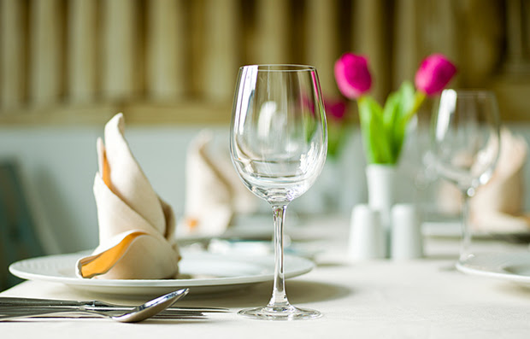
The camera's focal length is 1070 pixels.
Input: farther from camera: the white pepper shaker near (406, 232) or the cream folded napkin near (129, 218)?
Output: white pepper shaker
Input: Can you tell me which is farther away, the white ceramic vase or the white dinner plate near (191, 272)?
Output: white ceramic vase
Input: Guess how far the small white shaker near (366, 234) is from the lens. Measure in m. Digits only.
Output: 1.320
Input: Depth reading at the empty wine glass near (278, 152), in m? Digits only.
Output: 0.921
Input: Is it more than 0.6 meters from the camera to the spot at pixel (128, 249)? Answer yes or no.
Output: Yes
